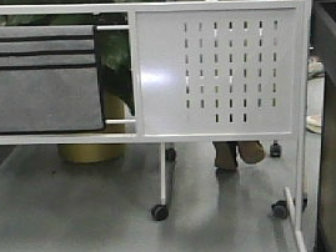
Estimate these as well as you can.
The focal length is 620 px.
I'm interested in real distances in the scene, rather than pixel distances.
what is distance between the point at <139, 69> and the point at <79, 150>
No need to be exact.
=> ~3 feet
Distance of the point at <121, 210> from the lens? No need to be exact.
=> ~7 feet
Is the point at <79, 150> set back farther from the camera than the point at <139, 69>? (Y/N)
=> Y
At what distance from the camera does the point at <32, 196> appear? No need to be exact.
=> ~8 feet
depth from camera for the point at <239, 134>
No need to be exact.
=> ~6 feet
Work out how far the point at <155, 165> is from the camera's viewpoint. No need to be exact.
=> ~8 feet
What's the depth of the point at <66, 186> in this frame? No need to be exact.
=> ~8 feet
Using depth, how far is the point at <239, 134> from the point at <66, 186>? No need to be exact.
=> ~3 feet
